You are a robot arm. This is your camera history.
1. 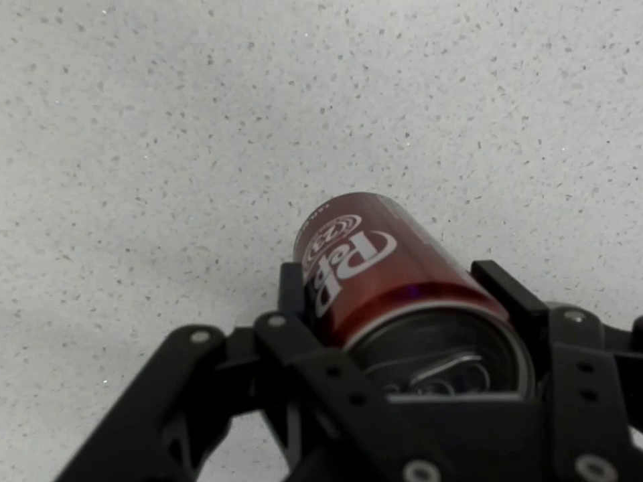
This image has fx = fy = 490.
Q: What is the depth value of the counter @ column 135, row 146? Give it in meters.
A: It's about 0.236 m away.
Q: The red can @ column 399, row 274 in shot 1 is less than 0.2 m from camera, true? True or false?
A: true
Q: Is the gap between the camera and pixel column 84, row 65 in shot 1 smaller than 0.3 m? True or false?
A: true
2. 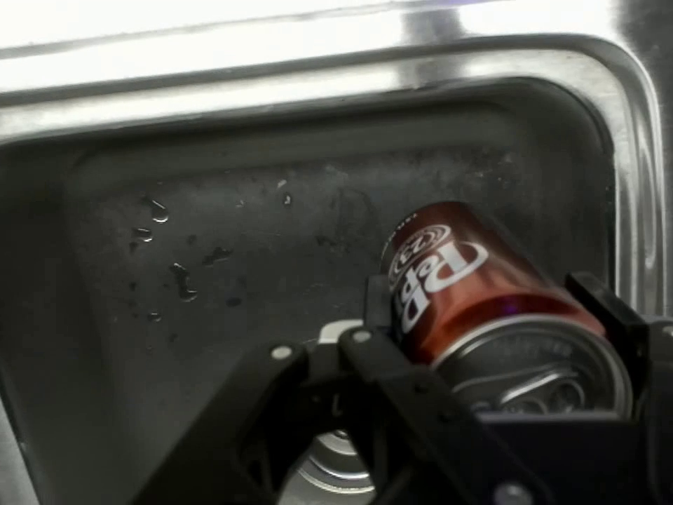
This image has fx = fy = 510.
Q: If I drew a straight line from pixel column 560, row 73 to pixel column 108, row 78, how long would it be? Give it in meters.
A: 0.226 m
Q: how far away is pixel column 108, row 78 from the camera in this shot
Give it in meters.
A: Approximately 0.266 m.
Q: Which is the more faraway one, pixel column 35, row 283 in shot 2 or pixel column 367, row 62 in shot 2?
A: It would be pixel column 35, row 283 in shot 2.
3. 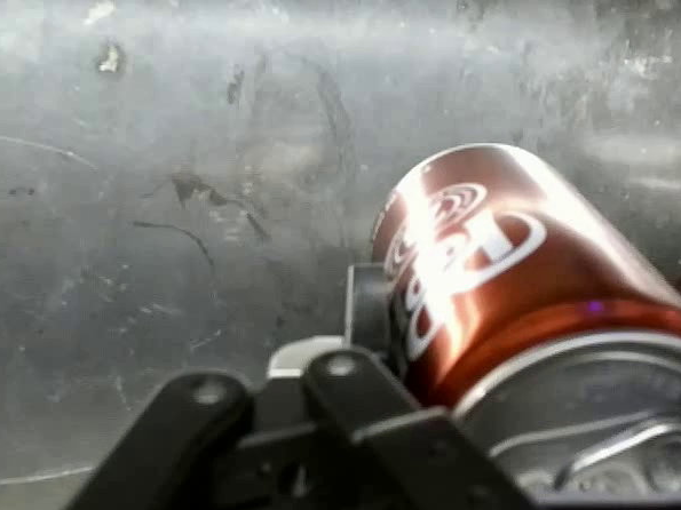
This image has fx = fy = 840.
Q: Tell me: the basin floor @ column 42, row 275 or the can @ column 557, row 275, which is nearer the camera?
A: The nearer one is the can.
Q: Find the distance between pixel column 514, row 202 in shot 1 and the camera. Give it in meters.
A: I'd estimate 0.274 m.
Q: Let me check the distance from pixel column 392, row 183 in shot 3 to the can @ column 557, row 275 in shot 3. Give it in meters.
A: Looks like 0.114 m.
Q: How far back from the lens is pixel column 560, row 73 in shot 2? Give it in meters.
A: Looks like 0.248 m.
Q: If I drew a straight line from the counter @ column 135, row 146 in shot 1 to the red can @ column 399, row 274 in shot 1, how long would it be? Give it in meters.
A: It's about 0.162 m.
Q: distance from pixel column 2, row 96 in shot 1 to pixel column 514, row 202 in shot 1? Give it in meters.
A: I'd say 0.264 m.
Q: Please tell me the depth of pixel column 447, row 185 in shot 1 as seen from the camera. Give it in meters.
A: It's 0.265 m away.
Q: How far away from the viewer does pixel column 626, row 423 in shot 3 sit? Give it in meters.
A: Looks like 0.127 m.
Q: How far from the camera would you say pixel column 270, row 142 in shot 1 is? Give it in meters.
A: I'd say 0.244 m.
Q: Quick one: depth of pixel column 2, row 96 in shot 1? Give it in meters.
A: Approximately 0.220 m.
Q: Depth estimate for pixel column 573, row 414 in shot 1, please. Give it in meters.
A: The camera is 0.082 m from pixel column 573, row 414 in shot 1.
